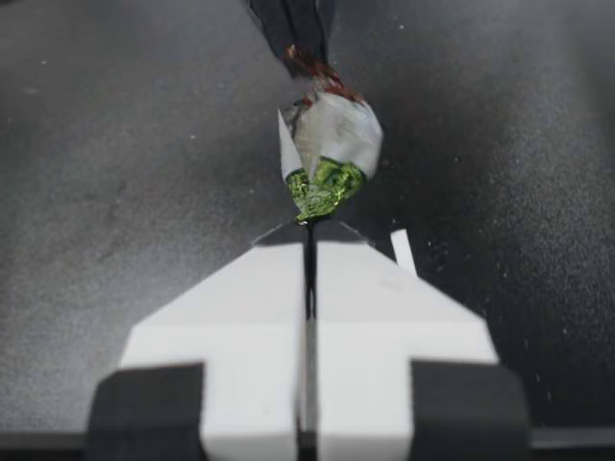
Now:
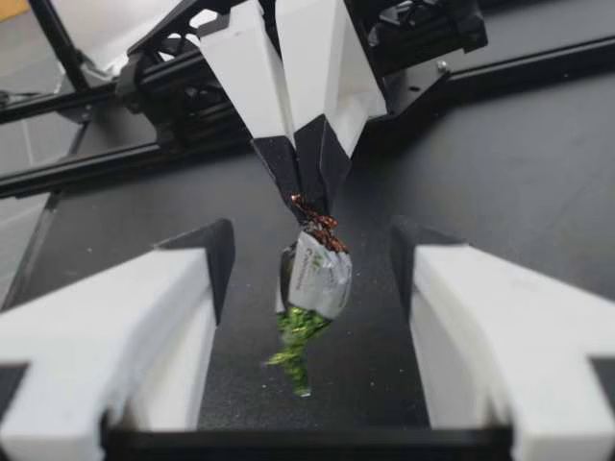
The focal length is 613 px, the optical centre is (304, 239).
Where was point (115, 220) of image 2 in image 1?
[63, 23]
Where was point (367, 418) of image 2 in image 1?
[357, 213]
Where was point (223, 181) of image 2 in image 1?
out of view
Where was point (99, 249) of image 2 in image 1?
[53, 59]
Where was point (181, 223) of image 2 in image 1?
[136, 19]
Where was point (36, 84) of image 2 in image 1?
out of view
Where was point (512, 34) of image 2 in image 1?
out of view
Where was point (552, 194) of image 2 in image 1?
out of view
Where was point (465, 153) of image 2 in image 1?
out of view
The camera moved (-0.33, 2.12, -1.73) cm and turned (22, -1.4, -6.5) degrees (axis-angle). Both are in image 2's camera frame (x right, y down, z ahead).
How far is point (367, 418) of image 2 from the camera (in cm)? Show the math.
Match in image 1: (357, 213)
Lens distortion: small
Corrected for the turn = (357, 213) rotated by (-22, 1.4, 6.5) degrees = (365, 464)
Parallax in y = 464 - 418 = 46 px
Pixels from centre = 464 - 239 = 225 px
Depth = (focal length * move down - pixels from centre * move ahead) / parallax = (613 * 2.12 - 225 * (-1.73)) / 46 = (1299.56 - (-389.25)) / 46 = 1688.81 / 46 = 36.7 cm
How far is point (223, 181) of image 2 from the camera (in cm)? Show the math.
Match in image 1: out of view, so can't triangulate
Estimated depth: about 57.9 cm
